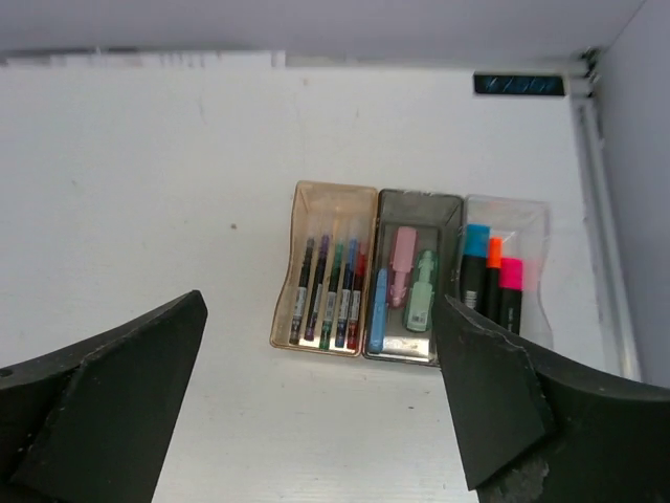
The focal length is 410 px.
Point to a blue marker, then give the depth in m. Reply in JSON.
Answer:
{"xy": [377, 297], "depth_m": 0.407}

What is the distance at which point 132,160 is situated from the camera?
0.491 meters

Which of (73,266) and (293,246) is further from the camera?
(73,266)

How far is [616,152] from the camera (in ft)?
1.570

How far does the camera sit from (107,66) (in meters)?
0.536

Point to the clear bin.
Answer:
(505, 215)

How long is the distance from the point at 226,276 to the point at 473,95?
363mm

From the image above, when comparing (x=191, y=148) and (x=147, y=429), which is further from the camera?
(x=191, y=148)

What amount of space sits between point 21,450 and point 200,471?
14.91 inches

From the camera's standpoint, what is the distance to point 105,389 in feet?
0.287

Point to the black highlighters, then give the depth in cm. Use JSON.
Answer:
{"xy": [492, 277], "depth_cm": 39.9}

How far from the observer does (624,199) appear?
0.461 metres

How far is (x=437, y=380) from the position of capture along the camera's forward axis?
0.405 meters

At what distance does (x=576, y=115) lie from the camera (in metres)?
0.490

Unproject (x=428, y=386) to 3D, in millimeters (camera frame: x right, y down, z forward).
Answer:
(92, 126, 403)

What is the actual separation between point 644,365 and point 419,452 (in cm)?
24.8

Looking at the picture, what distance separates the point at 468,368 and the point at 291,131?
43.0 cm

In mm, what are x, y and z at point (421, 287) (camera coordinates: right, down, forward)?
(87, 30, 416)

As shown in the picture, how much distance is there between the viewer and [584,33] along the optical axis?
0.489 meters

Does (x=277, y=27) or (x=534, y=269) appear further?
(x=277, y=27)

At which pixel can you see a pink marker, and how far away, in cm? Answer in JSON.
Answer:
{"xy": [403, 252], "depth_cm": 42.6}

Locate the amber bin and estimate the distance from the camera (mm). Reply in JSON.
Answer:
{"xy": [325, 263], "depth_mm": 433}

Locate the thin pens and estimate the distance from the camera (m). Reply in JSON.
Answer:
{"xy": [334, 282], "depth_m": 0.425}
